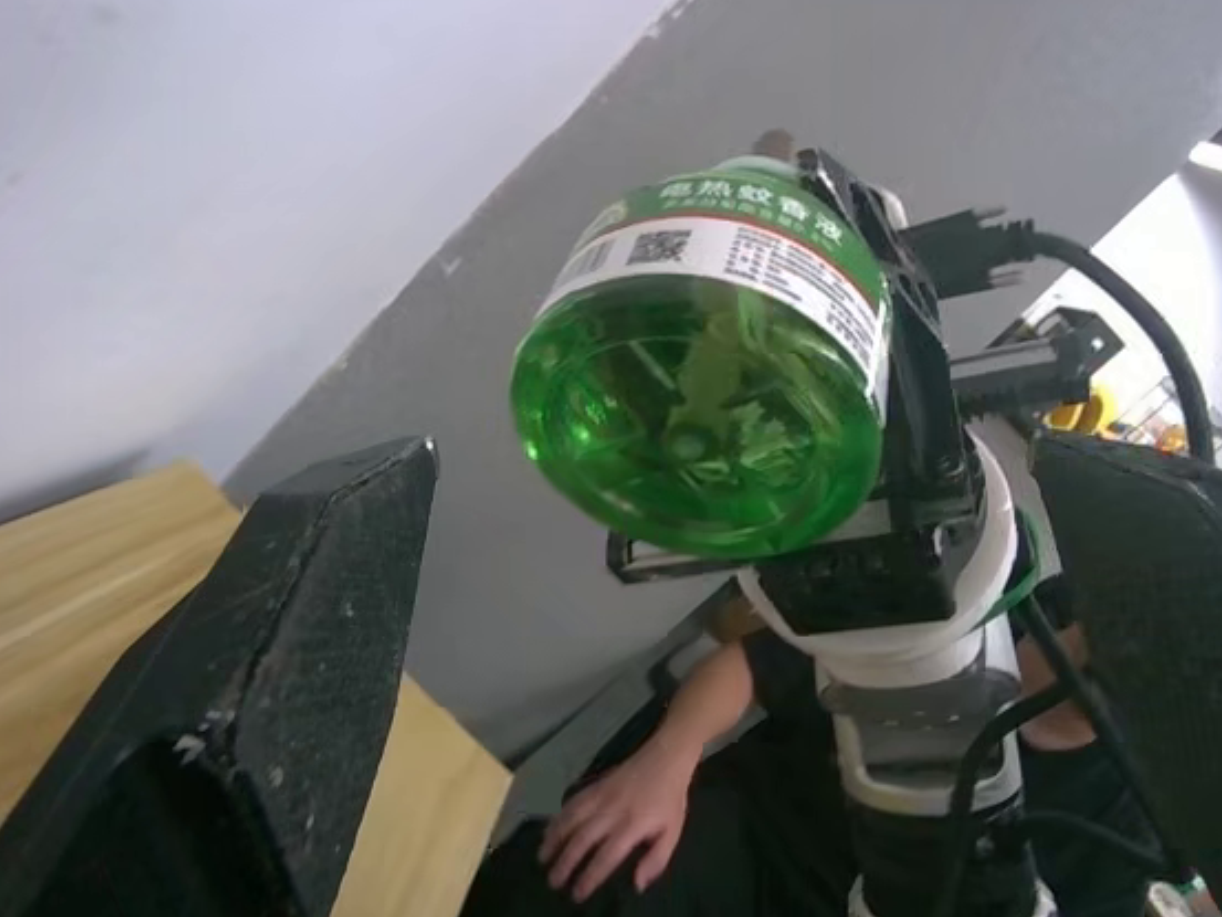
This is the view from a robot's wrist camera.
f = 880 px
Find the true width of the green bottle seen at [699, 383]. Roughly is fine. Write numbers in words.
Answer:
Five centimetres
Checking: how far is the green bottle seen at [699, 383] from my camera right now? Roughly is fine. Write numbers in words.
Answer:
Twelve centimetres
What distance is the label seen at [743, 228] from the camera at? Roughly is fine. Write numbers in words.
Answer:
Twelve centimetres
